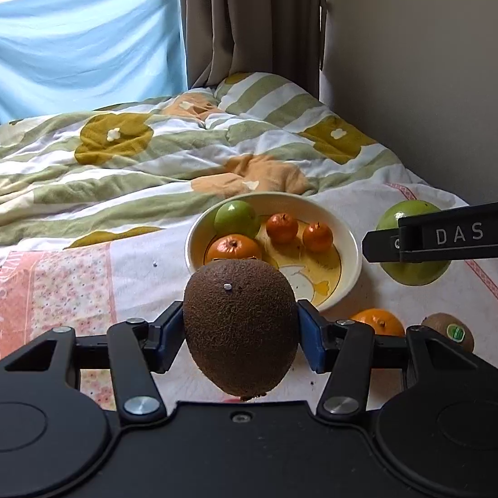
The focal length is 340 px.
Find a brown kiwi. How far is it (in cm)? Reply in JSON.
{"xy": [240, 306], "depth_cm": 12.2}
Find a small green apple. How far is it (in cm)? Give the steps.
Pixel: (235, 217)
Edges: (214, 218), (259, 219)
Size in pixels = sqrt((259 - 214)**2 + (219 - 218)**2) = 45 px
Real size ~ 5.3 cm
Distance = focal length * real size / size in pixels = 340 * 5.3 / 45 = 40.0 cm
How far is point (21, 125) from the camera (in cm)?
104.6
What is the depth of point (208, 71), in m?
1.29
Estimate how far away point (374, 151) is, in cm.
88.5
